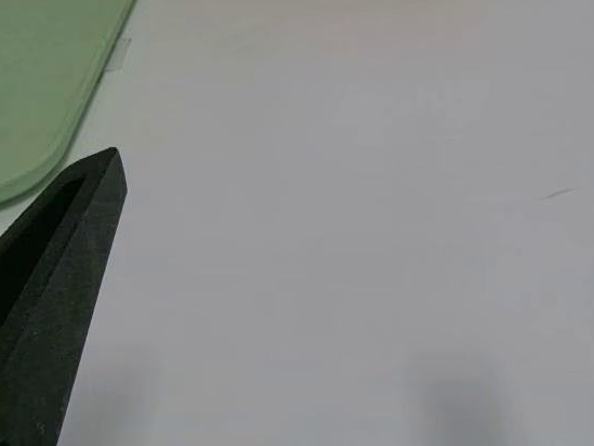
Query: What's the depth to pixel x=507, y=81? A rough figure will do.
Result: Relative to the camera, pixel x=507, y=81 sits at a depth of 32 cm.
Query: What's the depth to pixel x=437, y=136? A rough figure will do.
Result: Relative to the camera, pixel x=437, y=136 sits at a depth of 29 cm.
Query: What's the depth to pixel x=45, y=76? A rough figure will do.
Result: Relative to the camera, pixel x=45, y=76 sits at a depth of 33 cm.
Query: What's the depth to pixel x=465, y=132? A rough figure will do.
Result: Relative to the camera, pixel x=465, y=132 sits at a depth of 30 cm.
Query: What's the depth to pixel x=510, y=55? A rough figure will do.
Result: Relative to the camera, pixel x=510, y=55 sits at a depth of 34 cm.
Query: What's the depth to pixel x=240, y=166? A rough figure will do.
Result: Relative to the camera, pixel x=240, y=166 sits at a depth of 28 cm.
